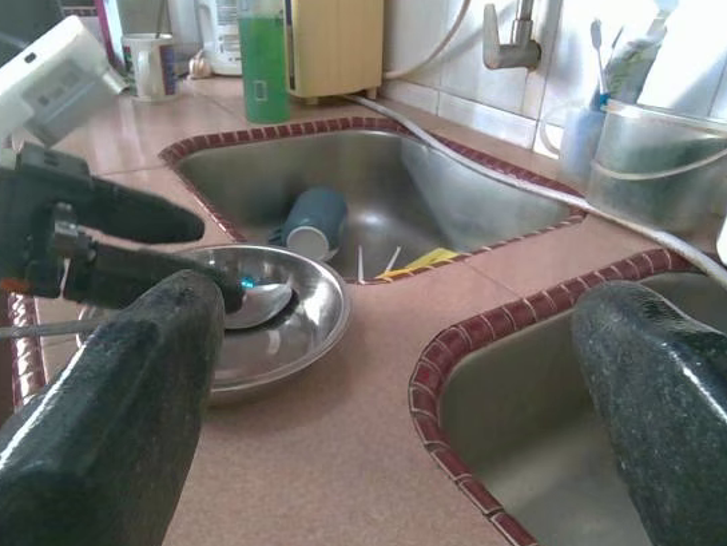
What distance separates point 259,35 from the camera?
2.196 ft

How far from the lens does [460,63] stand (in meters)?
0.721

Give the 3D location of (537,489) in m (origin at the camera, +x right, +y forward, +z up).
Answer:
(0.131, 0.403, -0.162)

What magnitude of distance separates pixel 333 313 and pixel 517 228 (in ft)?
1.109

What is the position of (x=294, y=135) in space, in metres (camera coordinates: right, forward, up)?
(-0.092, 0.720, 0.185)

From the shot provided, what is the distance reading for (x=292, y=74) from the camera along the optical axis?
757mm

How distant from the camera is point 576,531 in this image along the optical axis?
0.380 m

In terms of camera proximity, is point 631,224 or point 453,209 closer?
point 631,224

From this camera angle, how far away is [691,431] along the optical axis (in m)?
0.066

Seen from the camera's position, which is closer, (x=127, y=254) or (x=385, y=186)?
(x=127, y=254)

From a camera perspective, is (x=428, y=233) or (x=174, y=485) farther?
(x=428, y=233)

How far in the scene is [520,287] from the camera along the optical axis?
370 mm

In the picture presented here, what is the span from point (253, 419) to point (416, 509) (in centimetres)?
8.9

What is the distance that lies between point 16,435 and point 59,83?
185mm

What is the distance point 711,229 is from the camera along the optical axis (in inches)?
16.99

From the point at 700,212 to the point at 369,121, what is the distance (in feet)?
1.505

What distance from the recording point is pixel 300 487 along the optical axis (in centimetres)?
22.6

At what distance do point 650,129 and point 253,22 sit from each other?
0.481 meters

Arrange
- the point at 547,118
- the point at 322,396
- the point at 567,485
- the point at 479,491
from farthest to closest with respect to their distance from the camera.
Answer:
the point at 547,118 > the point at 567,485 > the point at 322,396 > the point at 479,491

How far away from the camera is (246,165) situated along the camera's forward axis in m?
0.695

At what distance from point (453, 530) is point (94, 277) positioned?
0.181m

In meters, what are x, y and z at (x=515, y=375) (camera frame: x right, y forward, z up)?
(0.102, 0.360, -0.068)

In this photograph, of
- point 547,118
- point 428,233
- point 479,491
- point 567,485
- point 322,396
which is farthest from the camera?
point 428,233
